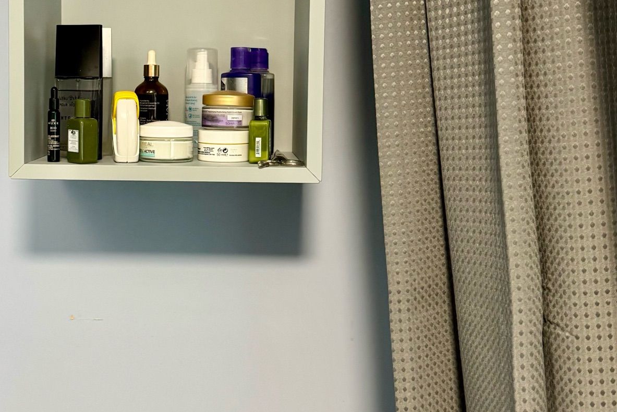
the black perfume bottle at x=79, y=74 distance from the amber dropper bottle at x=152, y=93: 0.09 m
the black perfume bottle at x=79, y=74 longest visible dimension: 0.16 m
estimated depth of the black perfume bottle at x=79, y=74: 1.19 m
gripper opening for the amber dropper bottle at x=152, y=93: 0.04 m
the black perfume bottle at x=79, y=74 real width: 0.06 m
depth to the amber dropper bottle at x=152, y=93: 1.23 m
